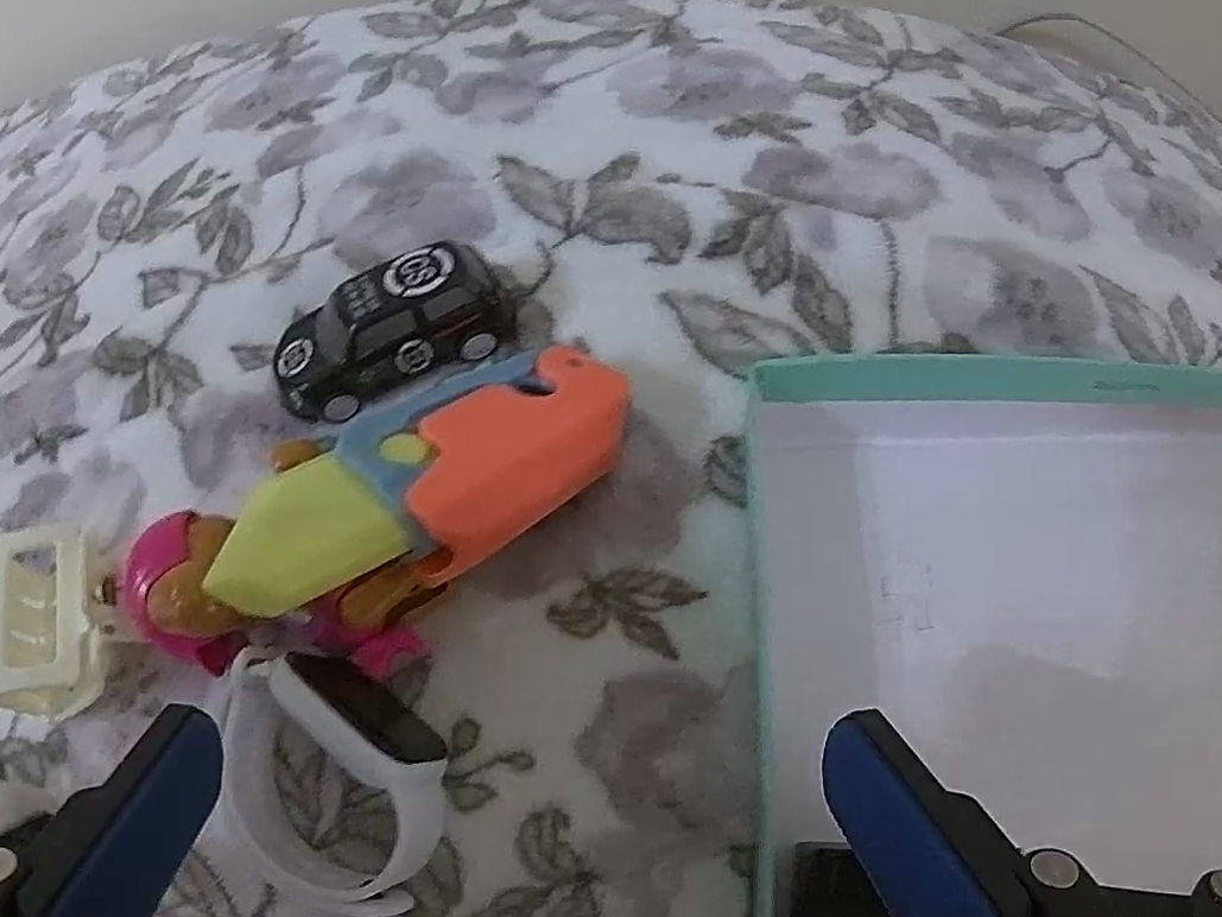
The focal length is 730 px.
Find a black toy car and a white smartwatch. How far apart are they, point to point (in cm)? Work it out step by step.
Black toy car: pixel (428, 305), depth ≈ 19.3 cm
White smartwatch: pixel (355, 719), depth ≈ 13.9 cm
Difference in the image plane ≈ 9.7 cm
Depth difference = 19.3 - 13.9 = 5.4 cm
Straight-line distance = sqrt(difference in the image plane^2 + depth difference^2) = sqrt(9.7^2 + 5.4^2) = 11.1 cm
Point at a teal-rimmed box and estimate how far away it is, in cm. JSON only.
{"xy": [909, 375], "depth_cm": 15.5}
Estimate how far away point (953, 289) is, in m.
0.19
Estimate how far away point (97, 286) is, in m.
0.27
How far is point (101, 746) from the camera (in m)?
0.17
